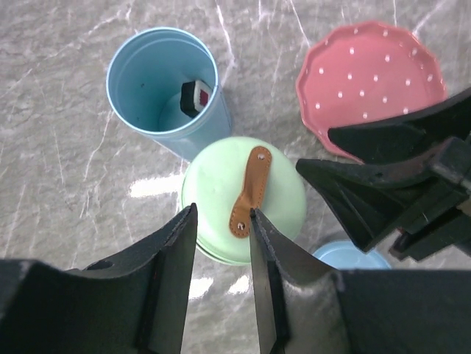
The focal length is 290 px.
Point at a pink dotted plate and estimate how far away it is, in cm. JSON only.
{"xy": [370, 71], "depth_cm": 40.0}
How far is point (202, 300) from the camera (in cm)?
39.9
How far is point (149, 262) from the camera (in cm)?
7.7
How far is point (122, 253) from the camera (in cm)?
8.7
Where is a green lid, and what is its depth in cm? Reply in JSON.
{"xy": [213, 181], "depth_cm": 23.1}
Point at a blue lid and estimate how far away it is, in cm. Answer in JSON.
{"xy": [341, 254], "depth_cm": 38.4}
